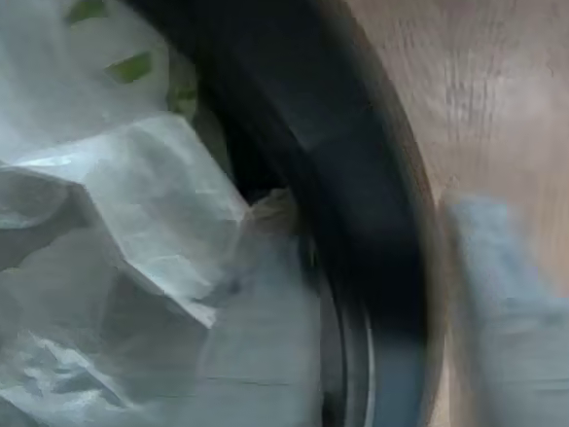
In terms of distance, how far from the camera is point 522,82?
0.434 m

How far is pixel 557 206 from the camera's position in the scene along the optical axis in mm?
473

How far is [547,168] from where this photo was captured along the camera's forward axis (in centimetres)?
45.9

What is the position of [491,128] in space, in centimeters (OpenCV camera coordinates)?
(14.8, -6.0, 44.3)

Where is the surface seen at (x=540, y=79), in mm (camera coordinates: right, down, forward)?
(180, -94, 435)

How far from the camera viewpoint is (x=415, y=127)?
16.73 inches

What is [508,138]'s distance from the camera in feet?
1.466

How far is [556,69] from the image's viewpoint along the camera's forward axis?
1.421 feet

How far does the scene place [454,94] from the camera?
431 millimetres

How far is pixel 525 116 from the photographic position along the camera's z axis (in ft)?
1.452

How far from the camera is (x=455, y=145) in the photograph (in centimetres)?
44.4
